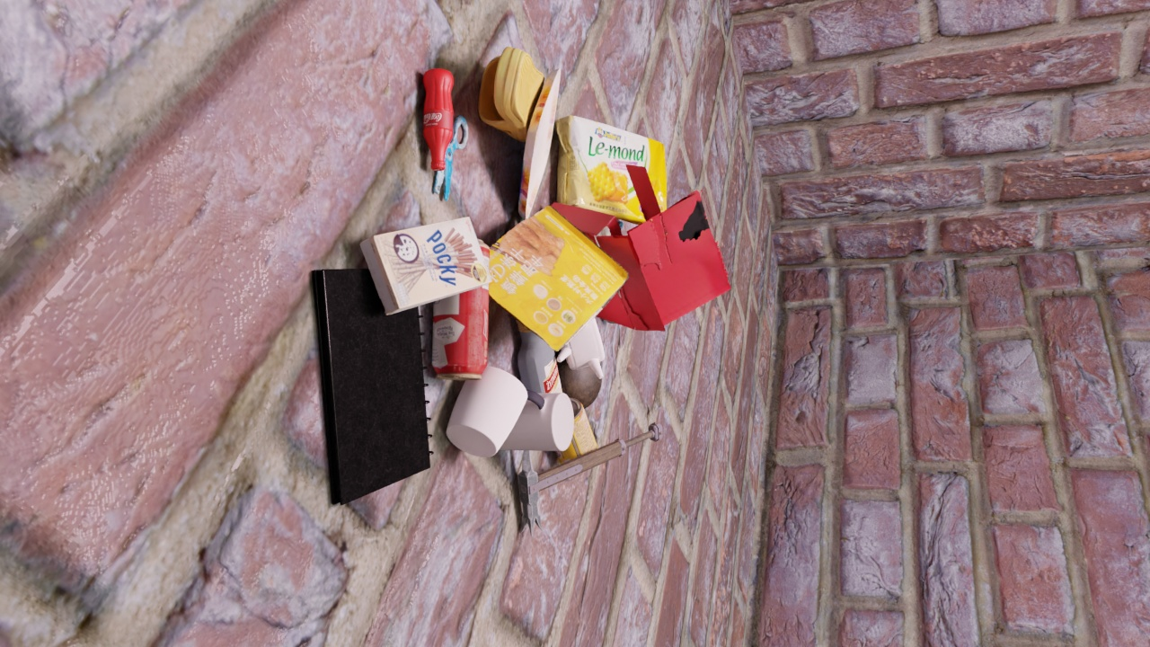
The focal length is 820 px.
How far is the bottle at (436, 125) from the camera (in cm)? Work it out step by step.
Endpoints: (438, 68), (438, 170)
Actual size ≈ 12.4 cm
Size in the image = 170 - 68 = 102 px
Distance from the camera = focal length * actual size / size in the image = 820 * 12.4 / 102 = 99.7 cm
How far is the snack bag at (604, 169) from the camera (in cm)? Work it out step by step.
Endpoints: (557, 173), (667, 173)
Actual size ≈ 19.0 cm
Size in the image = 667 - 557 = 110 px
Distance from the camera = focal length * actual size / size in the image = 820 * 19.0 / 110 = 141.6 cm
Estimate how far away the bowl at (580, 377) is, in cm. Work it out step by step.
Endpoints: (572, 354), (586, 407)
Actual size ≈ 9.2 cm
Size in the image = sqrt((586 - 572)^2 + (407 - 354)^2) = 55 px
Distance from the camera = focal length * actual size / size in the image = 820 * 9.2 / 55 = 137.2 cm
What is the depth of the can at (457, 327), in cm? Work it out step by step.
Endpoints: (460, 292), (459, 379)
Actual size ≈ 10.5 cm
Size in the image = sqrt((460 - 459)^2 + (379 - 292)^2) = 87 px
Distance from the camera = focal length * actual size / size in the image = 820 * 10.5 / 87 = 99.0 cm
